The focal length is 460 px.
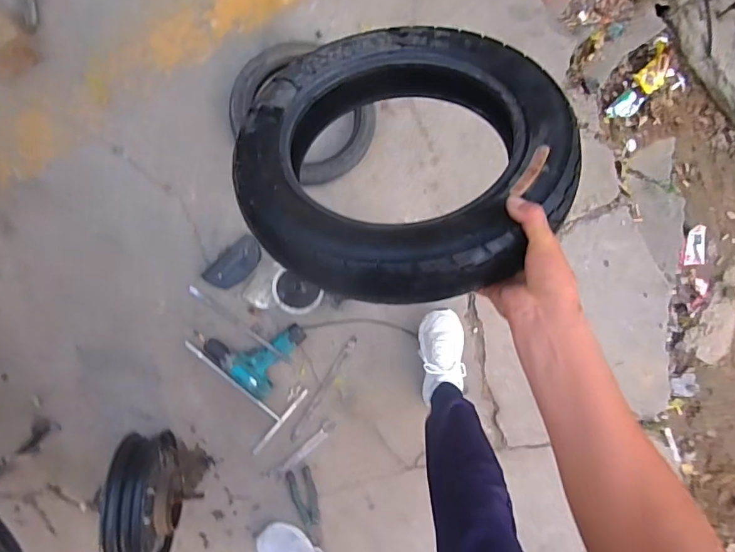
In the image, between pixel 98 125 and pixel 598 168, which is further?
pixel 598 168

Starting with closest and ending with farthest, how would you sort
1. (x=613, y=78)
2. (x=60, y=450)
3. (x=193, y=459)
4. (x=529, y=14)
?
(x=60, y=450) < (x=193, y=459) < (x=529, y=14) < (x=613, y=78)

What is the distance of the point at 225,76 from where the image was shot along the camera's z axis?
1095 millimetres

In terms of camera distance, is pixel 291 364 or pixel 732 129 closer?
pixel 291 364

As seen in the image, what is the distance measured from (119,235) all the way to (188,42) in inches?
19.28

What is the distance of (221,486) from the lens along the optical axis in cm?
107.6

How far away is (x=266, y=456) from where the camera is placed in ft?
3.585

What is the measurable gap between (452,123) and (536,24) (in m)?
0.365

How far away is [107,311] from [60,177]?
0.325m

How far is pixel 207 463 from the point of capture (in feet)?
3.526

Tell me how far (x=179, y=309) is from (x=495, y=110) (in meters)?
0.840

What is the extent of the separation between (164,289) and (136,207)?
0.205 m

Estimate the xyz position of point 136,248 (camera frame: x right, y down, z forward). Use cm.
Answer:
(-53.6, -6.5, 108.3)

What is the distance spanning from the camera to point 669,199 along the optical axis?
52.18 inches

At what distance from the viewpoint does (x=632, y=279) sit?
1288 millimetres

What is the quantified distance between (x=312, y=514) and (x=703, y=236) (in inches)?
52.52

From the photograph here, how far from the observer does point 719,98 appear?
1.343m

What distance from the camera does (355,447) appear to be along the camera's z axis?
114.3 cm

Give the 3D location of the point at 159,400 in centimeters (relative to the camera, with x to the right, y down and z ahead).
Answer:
(-46.9, 28.0, 105.4)

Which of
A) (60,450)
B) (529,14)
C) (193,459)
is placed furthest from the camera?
(529,14)

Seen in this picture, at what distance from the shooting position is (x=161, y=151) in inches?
43.11

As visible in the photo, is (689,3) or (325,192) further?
(689,3)

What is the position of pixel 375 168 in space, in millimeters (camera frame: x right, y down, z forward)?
(21, -274, 1176)
